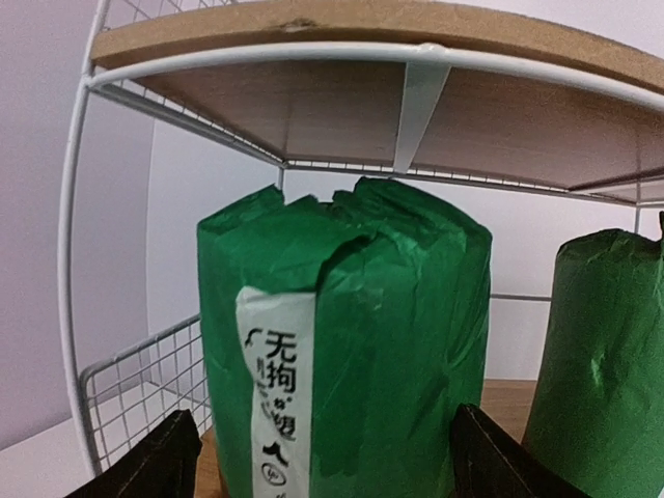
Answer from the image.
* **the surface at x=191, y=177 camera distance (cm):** 60.6
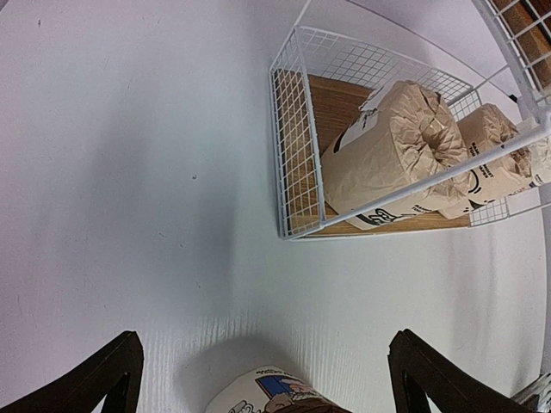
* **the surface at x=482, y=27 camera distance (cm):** 42.0
